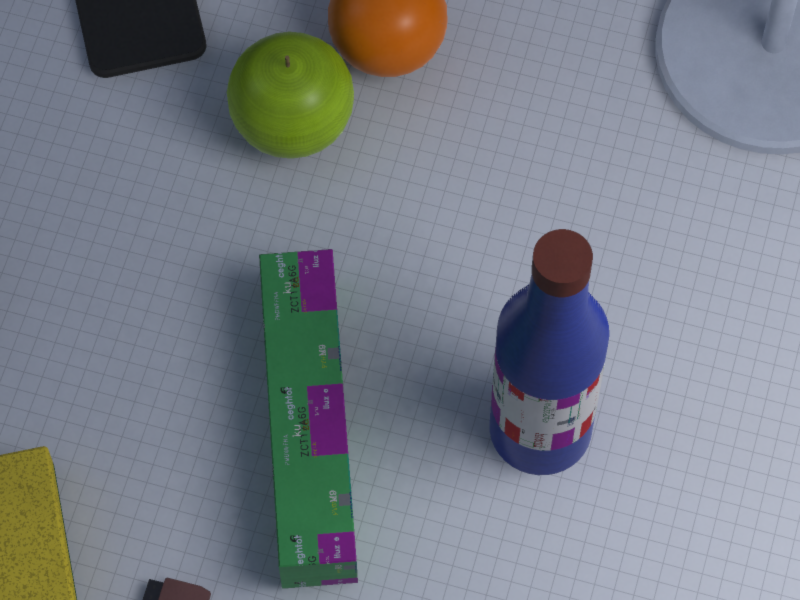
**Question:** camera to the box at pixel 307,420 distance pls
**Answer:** 140 cm

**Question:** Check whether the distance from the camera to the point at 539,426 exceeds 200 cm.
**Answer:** No

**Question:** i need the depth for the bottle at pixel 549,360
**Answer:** 129 cm

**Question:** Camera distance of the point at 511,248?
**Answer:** 149 cm

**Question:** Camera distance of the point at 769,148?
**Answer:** 151 cm

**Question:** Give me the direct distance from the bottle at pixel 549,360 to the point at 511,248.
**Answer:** 21 cm

